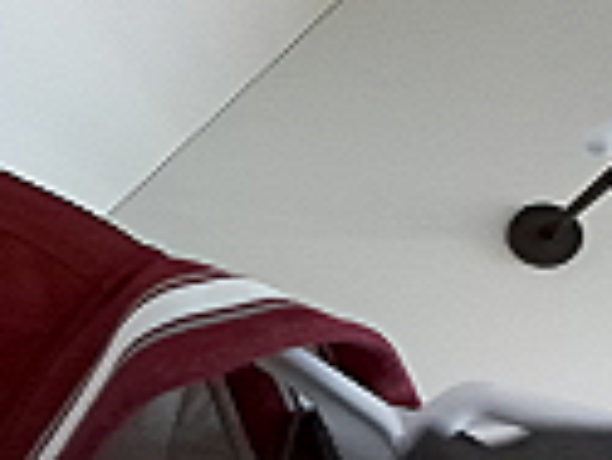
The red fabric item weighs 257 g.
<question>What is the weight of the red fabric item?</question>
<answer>257 g</answer>
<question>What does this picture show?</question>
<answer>It shows a striped piece of red cloth close up, seen against a pale plain background with a dark round fitting on it.</answer>
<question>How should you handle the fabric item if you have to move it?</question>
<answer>Grip a fold gently, without snagging it.</answer>
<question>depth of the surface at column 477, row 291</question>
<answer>336 mm from the camera.</answer>
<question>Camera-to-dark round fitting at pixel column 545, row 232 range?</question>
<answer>340 mm.</answer>
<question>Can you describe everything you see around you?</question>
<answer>A dark red fabric item with a white stripe fills the lower left, with pale grey or silver parts beneath and beside it. Behind it is a plain, light-coloured surface crossed by a thin dark line. A dark round fitting with a rod coming from it is on the right.</answer>
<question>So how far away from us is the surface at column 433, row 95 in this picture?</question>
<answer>The camera is 391 mm from the surface at column 433, row 95.</answer>
